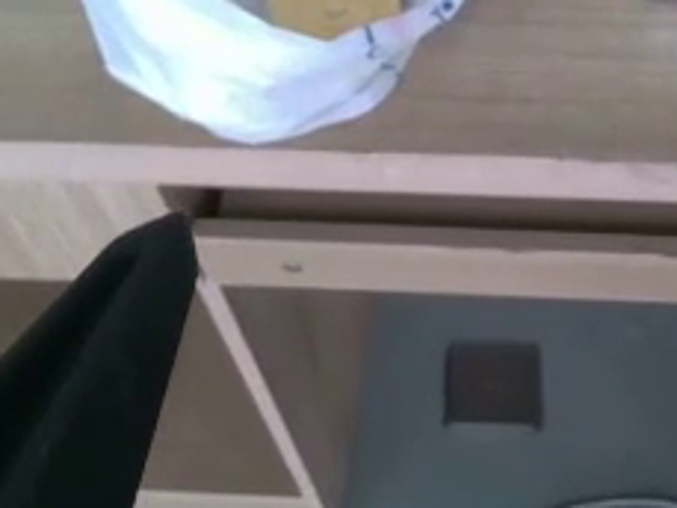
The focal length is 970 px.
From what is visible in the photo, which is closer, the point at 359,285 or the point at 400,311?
the point at 359,285

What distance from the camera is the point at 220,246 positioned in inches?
22.67

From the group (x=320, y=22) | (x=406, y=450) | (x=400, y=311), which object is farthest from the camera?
(x=400, y=311)

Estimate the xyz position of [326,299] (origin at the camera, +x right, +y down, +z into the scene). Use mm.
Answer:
(-10, 46, 953)

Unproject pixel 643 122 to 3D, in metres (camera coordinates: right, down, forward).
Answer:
(0.144, -0.062, 0.453)

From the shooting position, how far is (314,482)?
37.54 inches

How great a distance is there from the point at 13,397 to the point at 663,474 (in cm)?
108.4

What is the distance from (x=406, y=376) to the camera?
1188mm

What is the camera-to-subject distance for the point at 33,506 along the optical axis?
0.089 meters

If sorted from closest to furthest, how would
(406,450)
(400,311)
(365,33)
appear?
(365,33) → (406,450) → (400,311)

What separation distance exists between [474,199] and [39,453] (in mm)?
451

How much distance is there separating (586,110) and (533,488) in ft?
2.356

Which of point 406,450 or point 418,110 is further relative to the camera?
point 406,450

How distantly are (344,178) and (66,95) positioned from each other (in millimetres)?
144

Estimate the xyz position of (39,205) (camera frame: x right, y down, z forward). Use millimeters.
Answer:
(-160, -26, 561)

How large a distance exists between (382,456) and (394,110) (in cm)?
72.9

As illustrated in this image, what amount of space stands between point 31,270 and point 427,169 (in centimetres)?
27.7

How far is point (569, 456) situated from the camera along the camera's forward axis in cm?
110.4

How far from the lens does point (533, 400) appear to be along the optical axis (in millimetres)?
1144

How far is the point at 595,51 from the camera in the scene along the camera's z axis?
48.4 cm

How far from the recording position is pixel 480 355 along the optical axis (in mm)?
1188

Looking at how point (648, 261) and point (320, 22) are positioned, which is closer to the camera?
point (320, 22)

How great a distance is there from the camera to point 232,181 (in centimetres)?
49.0
